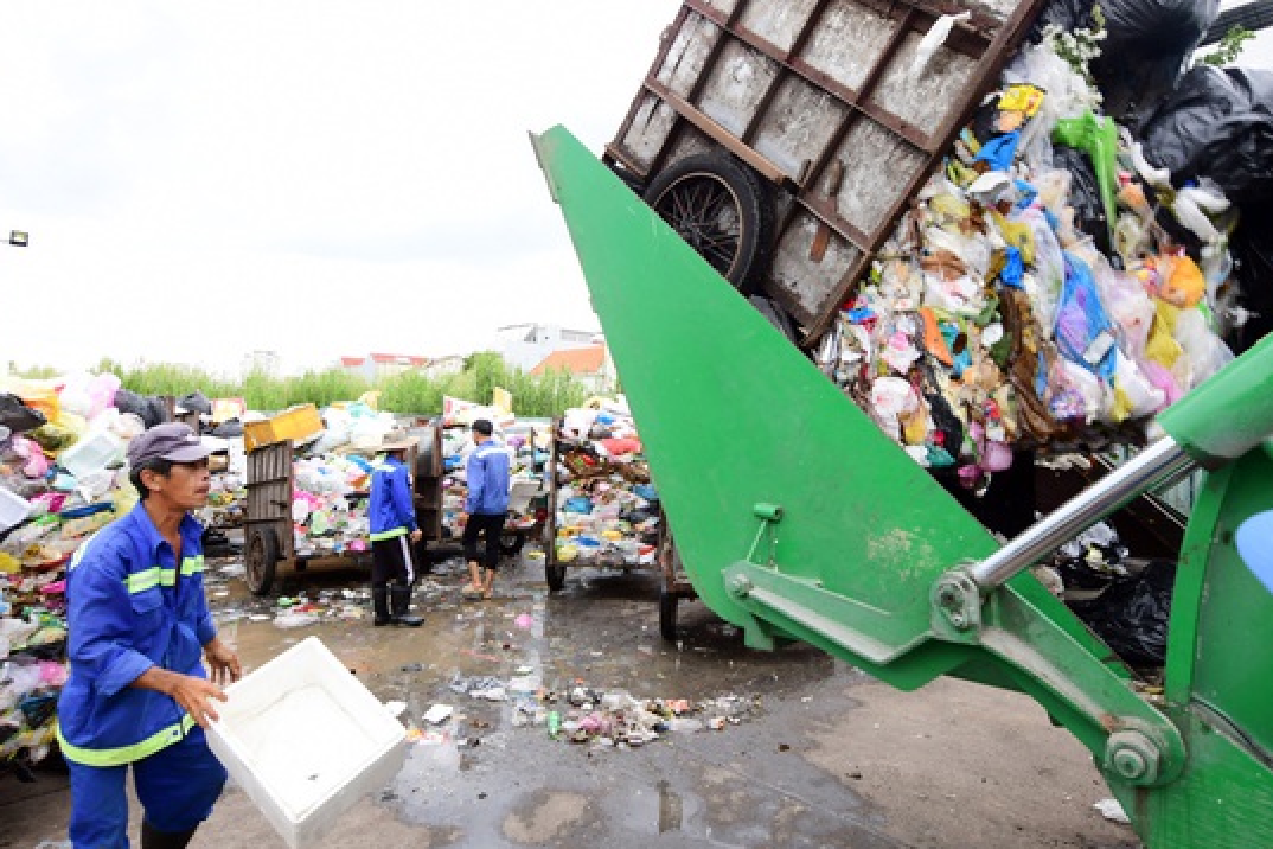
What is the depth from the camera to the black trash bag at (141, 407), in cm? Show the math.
Edge pixels: (114, 401), (169, 418)
Physical size across the view ~ 37.5 cm
Apparent size = sqrt((169 - 114)**2 + (418 - 401)**2) = 58 px
Focal length ~ 800 px
Distance from the camera = focal length * physical size / apparent size = 800 * 37.5 / 58 = 517.2 cm
